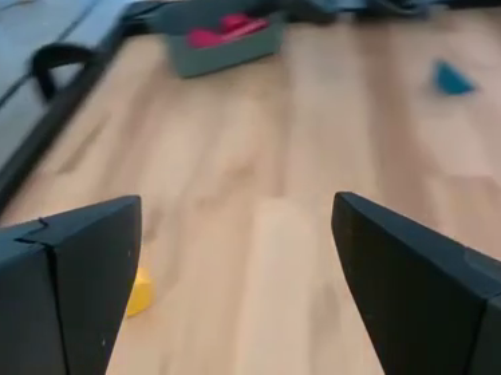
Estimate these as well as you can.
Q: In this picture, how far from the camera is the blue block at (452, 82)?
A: roughly 409 millimetres
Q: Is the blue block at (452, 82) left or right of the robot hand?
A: right
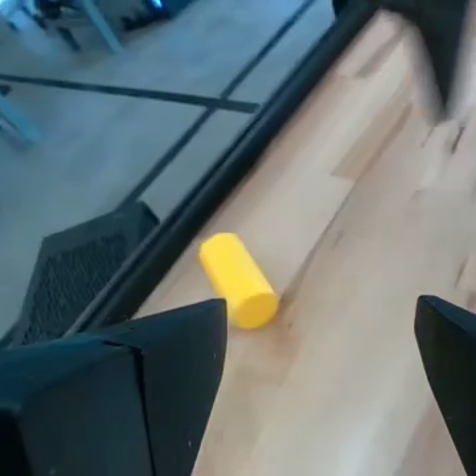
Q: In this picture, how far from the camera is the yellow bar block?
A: roughly 259 millimetres
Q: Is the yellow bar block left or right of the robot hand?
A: left
